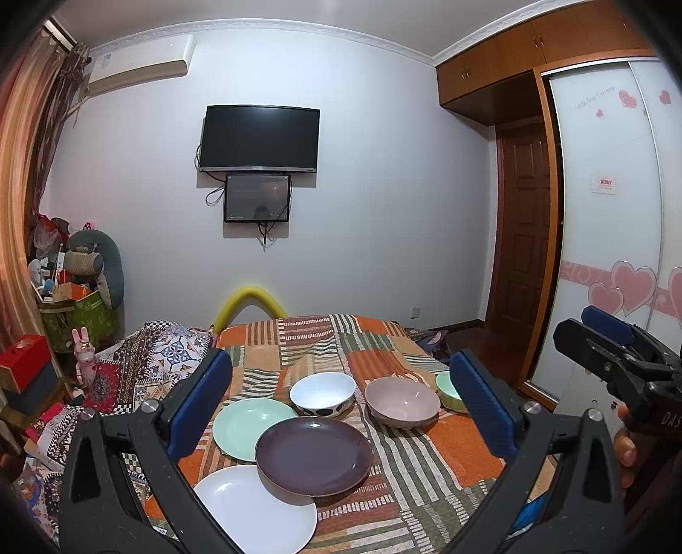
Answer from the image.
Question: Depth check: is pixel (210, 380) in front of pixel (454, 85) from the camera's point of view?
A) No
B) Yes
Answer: B)

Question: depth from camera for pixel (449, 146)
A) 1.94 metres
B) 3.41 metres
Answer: A)

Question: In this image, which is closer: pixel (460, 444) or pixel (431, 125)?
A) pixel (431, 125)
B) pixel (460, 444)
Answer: B)

